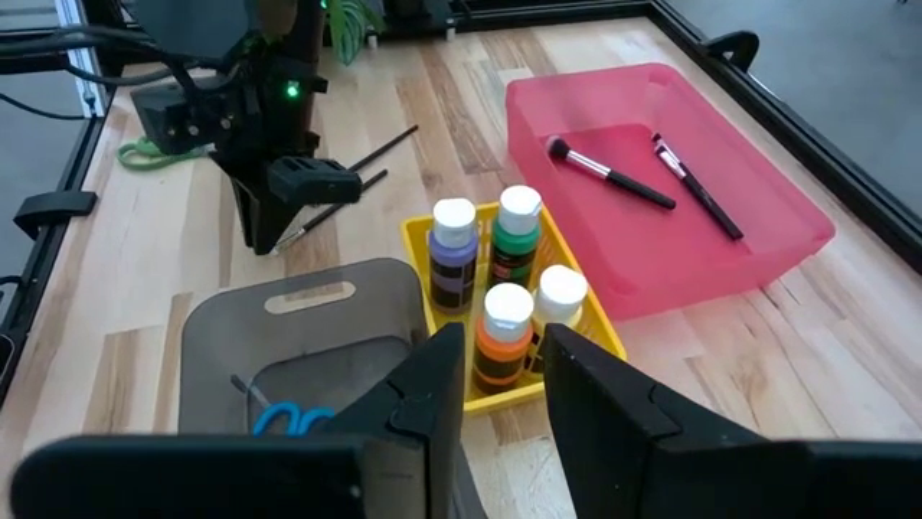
How far is the red tray at (660, 261) to the green paint bottle at (516, 228)?
Roughly 17 centimetres
How far into the scene is the red tray at (660, 261), counting from the camera?
Roughly 41 centimetres
What's the depth of the green paint bottle at (516, 228) in this frame?
Roughly 31 centimetres
